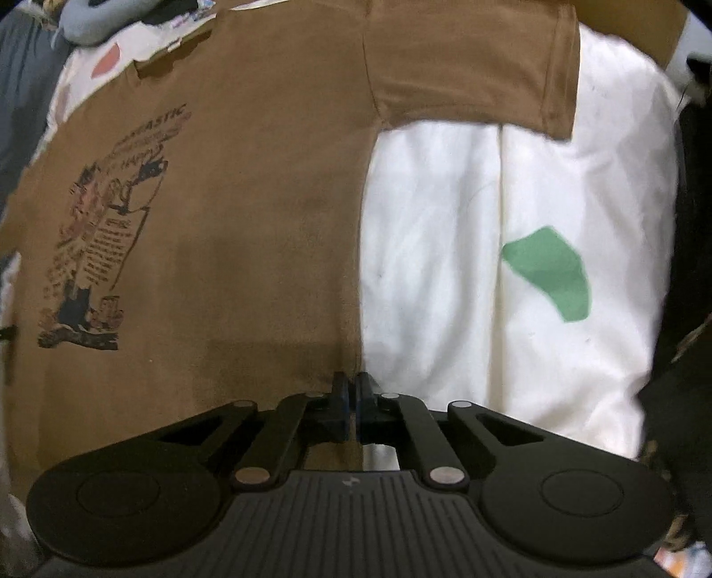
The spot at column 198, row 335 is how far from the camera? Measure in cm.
About 19.2 cm from the camera.
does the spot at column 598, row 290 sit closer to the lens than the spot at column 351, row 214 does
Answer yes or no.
yes
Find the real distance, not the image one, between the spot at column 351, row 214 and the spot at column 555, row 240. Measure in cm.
About 11.2 cm apart.
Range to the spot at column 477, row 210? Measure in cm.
The depth is 15.9 cm.
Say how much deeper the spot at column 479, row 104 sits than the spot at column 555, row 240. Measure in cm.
by 2.8 cm
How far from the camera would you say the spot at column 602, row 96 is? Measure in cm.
It's about 15.2 cm away.
